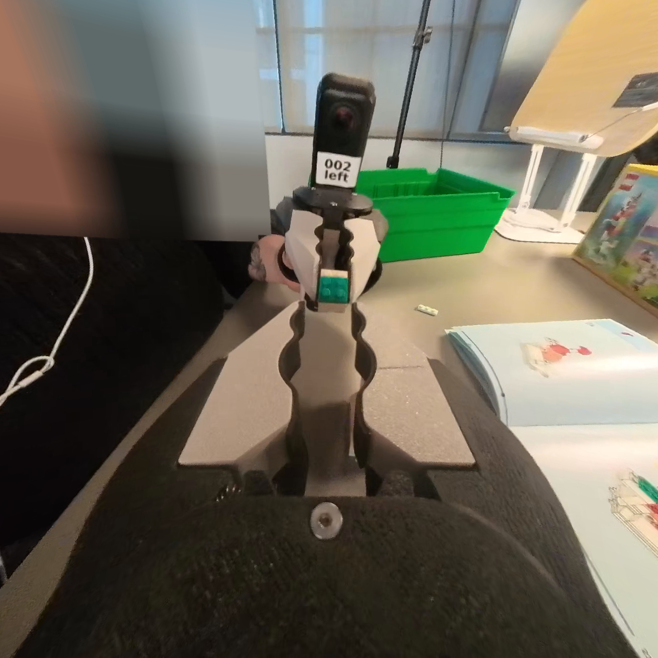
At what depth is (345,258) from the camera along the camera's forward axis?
0.632 feet

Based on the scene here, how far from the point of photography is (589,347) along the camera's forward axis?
260 mm

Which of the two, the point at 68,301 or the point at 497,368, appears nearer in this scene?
the point at 68,301

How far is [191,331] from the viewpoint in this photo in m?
0.287

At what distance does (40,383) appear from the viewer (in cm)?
17.4

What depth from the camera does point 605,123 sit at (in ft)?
1.434

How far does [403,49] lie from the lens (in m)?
2.213

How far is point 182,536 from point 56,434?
0.211m

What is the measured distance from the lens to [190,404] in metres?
0.078

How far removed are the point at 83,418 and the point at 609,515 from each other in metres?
0.356

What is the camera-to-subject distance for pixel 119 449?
0.202 meters

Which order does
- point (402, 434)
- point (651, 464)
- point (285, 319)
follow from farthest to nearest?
point (651, 464) > point (285, 319) > point (402, 434)

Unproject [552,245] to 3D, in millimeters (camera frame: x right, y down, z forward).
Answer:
(428, -160, 528)

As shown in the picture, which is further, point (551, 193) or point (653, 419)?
point (551, 193)

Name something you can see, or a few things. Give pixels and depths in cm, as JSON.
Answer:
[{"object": "open instruction booklet", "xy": [534, 374], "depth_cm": 23.8}, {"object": "small pale plate", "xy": [427, 310], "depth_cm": 34.3}, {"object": "green bin", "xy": [438, 213], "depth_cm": 41.2}, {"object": "brick", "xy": [332, 290], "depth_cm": 15.5}]

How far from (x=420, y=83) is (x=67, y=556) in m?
3.189

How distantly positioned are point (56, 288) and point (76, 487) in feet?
0.468

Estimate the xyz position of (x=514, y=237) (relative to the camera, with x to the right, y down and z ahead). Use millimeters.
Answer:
(365, -180, 544)
